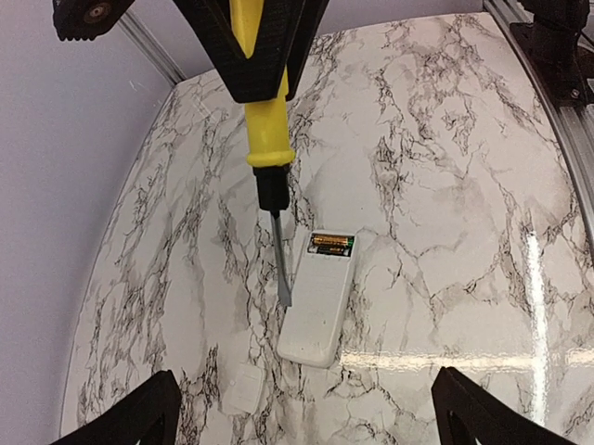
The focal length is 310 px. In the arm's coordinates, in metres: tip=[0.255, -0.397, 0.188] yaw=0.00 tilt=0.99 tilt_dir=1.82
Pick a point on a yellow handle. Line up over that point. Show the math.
Yellow handle: pixel (266, 120)
Where the gripper would land: (384, 388)
Offset right in the picture: about 0.002 m
Offset up in the picture: about 0.084 m
Picture right, in the arm's axes = (cos(yaw), sin(yaw)) = (cos(0.00), sin(0.00)) = (1.000, 0.000)
Picture up, in the arm's axes = (-sin(yaw), cos(yaw)) = (0.000, 1.000)
Move = offset right * picture right + offset up * picture up = 0.002 * (1.000, 0.000) + 0.084 * (0.000, 1.000) = (0.002, 0.084) m
Goal = tip + move = (0.255, -0.397) + (0.002, 0.084) = (0.257, -0.313) m
Distance to move = sqrt(0.002^2 + 0.084^2) = 0.084 m
Lined up before moving (within 0.02 m)? 0.084 >= 0.02, so no
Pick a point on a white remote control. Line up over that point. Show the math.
White remote control: pixel (312, 326)
Where the gripper would land: (384, 388)
Offset right in the picture: about -0.057 m
Offset up in the picture: about 0.059 m
Picture right, in the arm's axes = (cos(yaw), sin(yaw)) = (cos(0.00), sin(0.00)) = (1.000, 0.000)
Picture up, in the arm's axes = (-sin(yaw), cos(yaw)) = (0.000, 1.000)
Move = offset right * picture right + offset up * picture up = -0.057 * (1.000, 0.000) + 0.059 * (0.000, 1.000) = (-0.057, 0.059) m
Goal = tip + move = (0.255, -0.397) + (-0.057, 0.059) = (0.198, -0.338) m
Distance to move = sqrt((-0.057)^2 + 0.059^2) = 0.082 m
Lined up before moving (within 0.02 m)? 0.082 >= 0.02, so no
